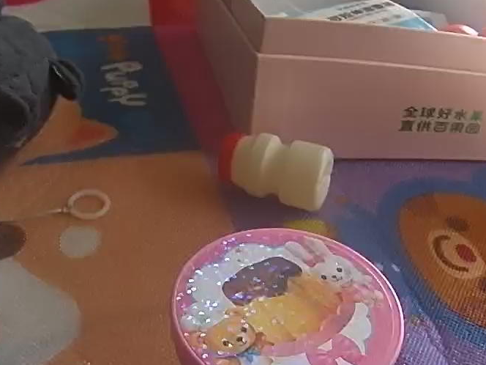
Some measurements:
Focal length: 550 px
Sliding the bottle over to the pink-lidded toy would move it in the image in this vertical direction: down.
With the bottle as reference, camera depth of the pink-lidded toy: closer.
